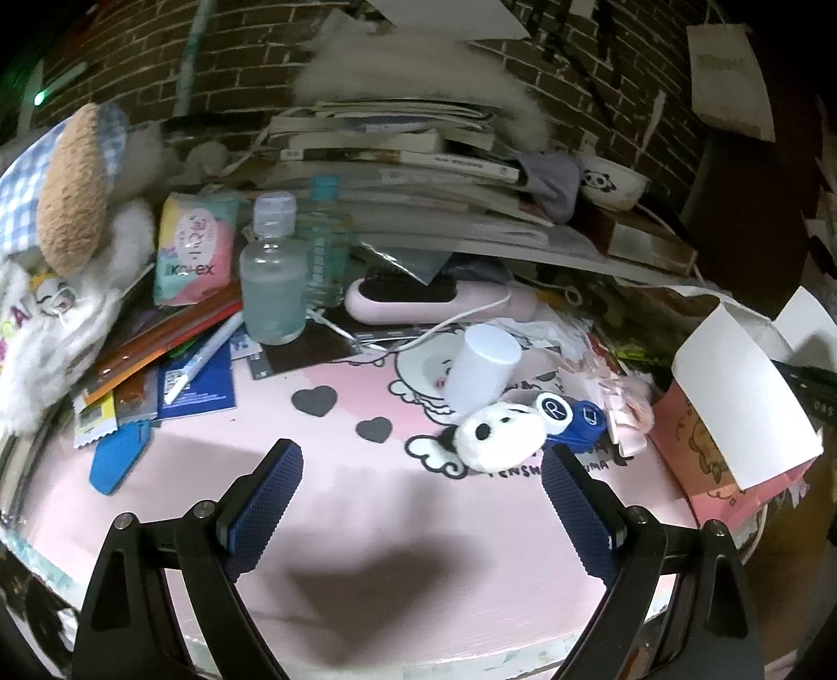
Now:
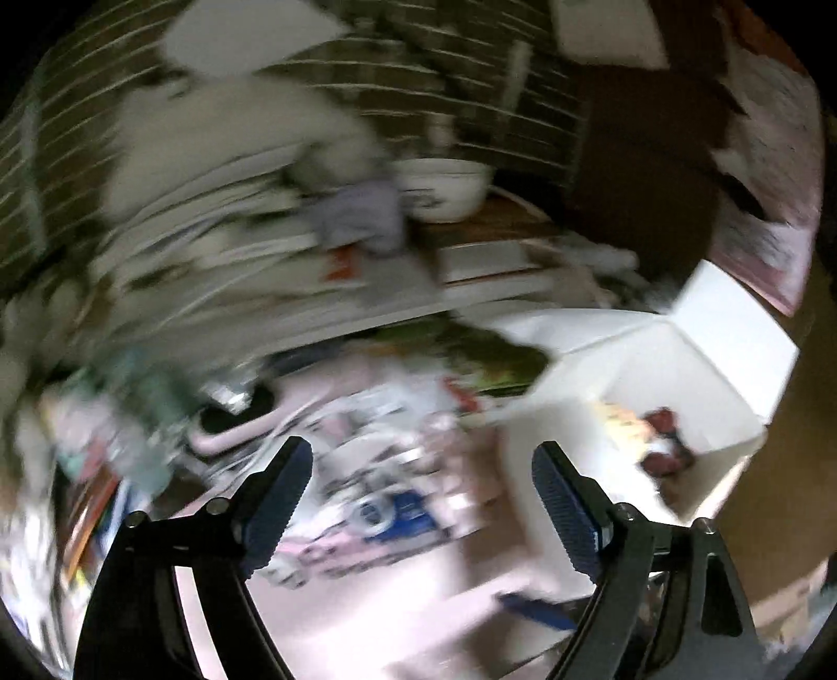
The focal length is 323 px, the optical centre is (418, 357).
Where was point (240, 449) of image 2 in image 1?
[398, 329]
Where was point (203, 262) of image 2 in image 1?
[403, 156]
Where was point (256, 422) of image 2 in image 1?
[426, 306]
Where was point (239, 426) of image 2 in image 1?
[407, 303]
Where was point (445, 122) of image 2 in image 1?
[593, 142]
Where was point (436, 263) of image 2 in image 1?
[603, 236]
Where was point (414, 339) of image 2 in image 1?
[563, 301]
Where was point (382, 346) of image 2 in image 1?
[540, 294]
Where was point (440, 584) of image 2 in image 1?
hidden
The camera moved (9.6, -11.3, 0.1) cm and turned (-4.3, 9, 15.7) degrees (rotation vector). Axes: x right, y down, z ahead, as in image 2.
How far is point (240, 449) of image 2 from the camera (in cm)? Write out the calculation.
Match in image 1: (398, 329)
Lens distortion: too large to triangulate
Depth ≈ 25.1 cm
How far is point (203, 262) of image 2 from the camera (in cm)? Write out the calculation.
Match in image 1: (403, 156)
Lens distortion: too large to triangulate
Depth ≈ 25.2 cm
